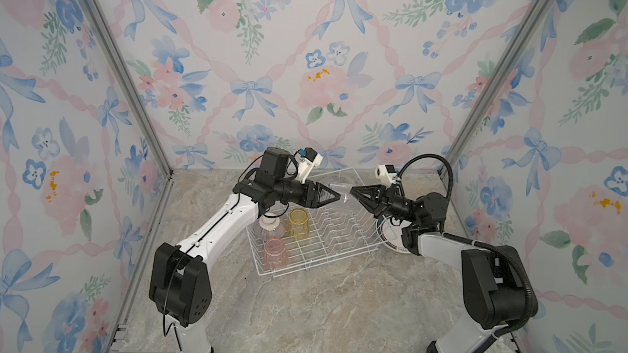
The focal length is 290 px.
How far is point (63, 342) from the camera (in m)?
0.696
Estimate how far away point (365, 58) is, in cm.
91.0
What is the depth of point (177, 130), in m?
1.108
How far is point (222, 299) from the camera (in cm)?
88.8
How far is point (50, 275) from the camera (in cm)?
64.3
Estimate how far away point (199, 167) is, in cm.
125.1
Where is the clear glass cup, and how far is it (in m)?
(372, 278), 0.925 m
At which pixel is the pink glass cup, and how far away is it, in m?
(275, 256), 0.871 m
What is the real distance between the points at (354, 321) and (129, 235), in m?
0.785
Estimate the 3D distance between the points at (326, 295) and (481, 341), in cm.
42.7
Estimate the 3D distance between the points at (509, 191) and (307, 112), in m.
0.707
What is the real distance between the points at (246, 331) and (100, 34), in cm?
93.6
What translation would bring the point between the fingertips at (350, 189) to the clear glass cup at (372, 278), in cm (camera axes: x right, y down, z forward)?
10.1, 27.9, 15.2
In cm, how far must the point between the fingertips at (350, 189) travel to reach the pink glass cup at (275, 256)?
30.1
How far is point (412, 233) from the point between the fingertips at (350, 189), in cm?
19.0
